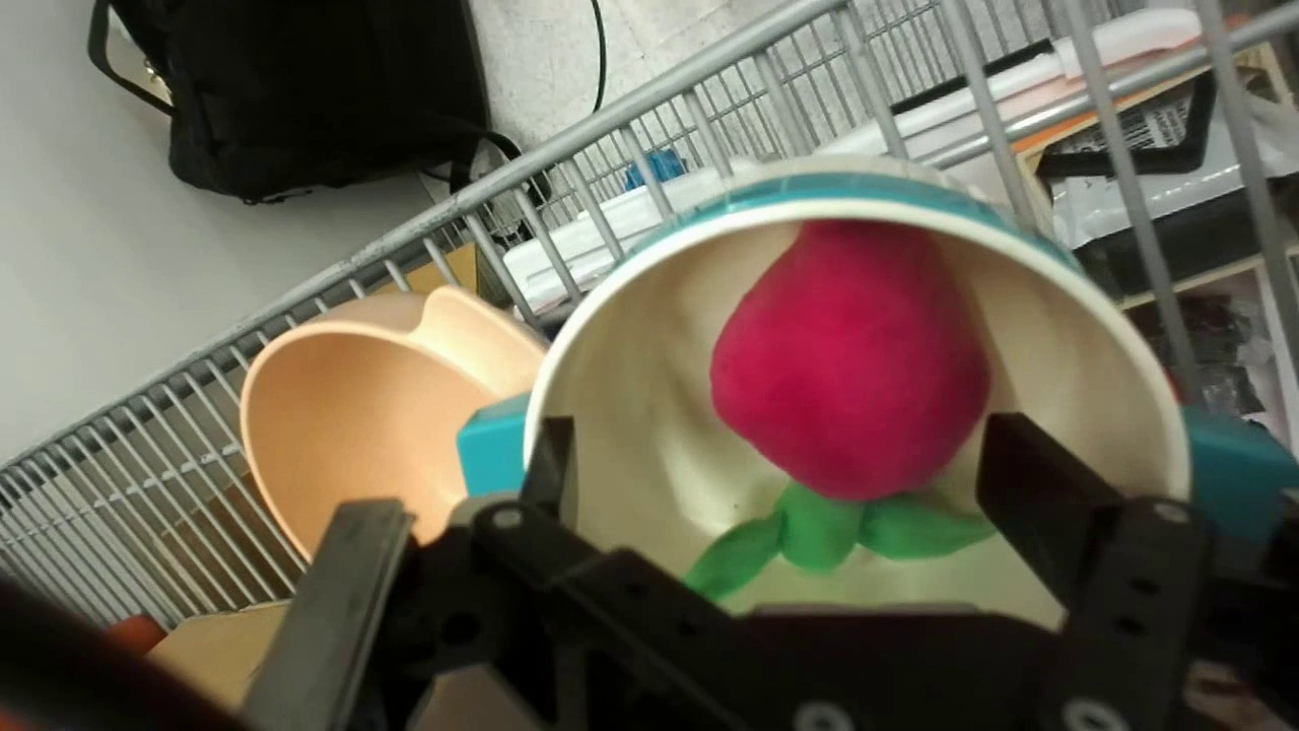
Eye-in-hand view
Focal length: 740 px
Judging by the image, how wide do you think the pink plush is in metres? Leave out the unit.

0.057

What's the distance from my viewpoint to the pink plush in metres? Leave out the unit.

0.152

